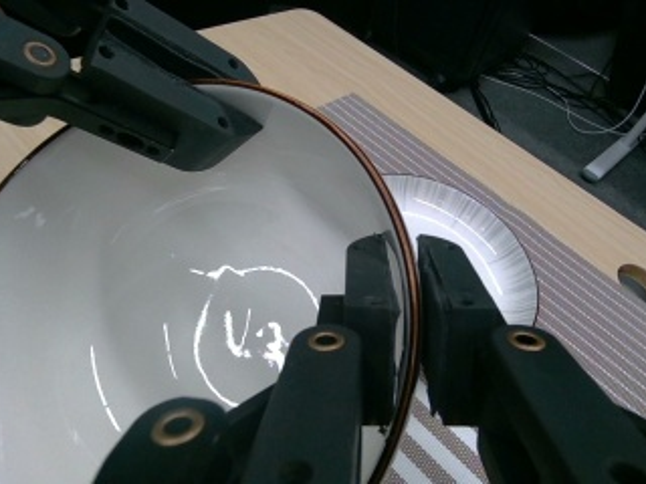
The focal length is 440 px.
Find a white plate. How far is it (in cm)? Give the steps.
Location: (443, 212)
Edge pixels: (389, 175), (535, 296)
Size in the image = sqrt((535 - 389)**2 + (296 - 175)**2) = 190 px
Real size ~ 15.5 cm
Distance = focal length * real size / size in the image = 440 * 15.5 / 190 = 35.9 cm
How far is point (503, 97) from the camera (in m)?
1.927
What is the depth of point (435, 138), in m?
0.492
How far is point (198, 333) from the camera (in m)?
0.144
